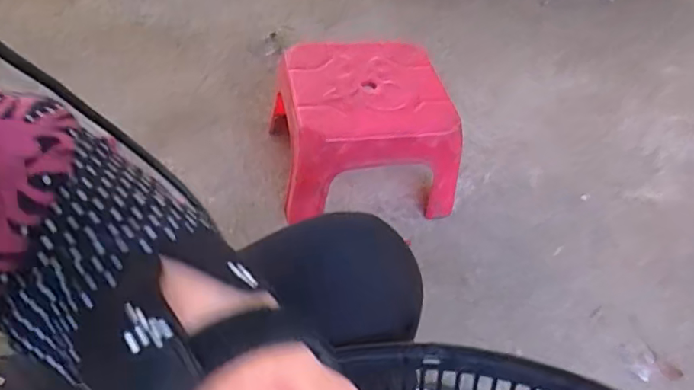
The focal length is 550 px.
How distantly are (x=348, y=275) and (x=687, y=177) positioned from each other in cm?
108.6

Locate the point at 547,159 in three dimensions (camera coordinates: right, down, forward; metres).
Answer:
(0.410, -0.073, 1.131)

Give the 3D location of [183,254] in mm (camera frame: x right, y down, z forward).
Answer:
(-61, 22, 207)

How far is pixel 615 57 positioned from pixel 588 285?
2.394ft

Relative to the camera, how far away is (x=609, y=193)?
108.1cm

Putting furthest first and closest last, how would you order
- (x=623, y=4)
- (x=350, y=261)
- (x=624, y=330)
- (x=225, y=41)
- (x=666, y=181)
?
(x=623, y=4) → (x=225, y=41) → (x=666, y=181) → (x=624, y=330) → (x=350, y=261)

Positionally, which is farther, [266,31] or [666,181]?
[266,31]

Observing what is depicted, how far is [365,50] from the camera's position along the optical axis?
102.2 cm

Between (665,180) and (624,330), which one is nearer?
(624,330)

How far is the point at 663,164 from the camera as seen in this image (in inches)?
46.55

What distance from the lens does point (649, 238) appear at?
1014 millimetres

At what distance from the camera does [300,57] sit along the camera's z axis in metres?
0.983

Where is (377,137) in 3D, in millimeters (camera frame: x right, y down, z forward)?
(49, -91, 868)

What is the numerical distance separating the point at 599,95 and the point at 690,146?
0.226 metres

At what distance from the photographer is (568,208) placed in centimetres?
104.9

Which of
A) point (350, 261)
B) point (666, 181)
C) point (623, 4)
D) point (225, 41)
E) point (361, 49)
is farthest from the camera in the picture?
point (623, 4)

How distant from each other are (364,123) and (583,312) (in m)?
0.472

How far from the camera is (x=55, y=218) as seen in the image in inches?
8.19

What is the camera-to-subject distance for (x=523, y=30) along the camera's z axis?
1506 mm

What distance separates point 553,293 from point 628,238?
209 millimetres

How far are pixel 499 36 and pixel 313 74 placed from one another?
2.471ft

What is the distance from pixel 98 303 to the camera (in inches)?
7.67

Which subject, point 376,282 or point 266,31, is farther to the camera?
point 266,31
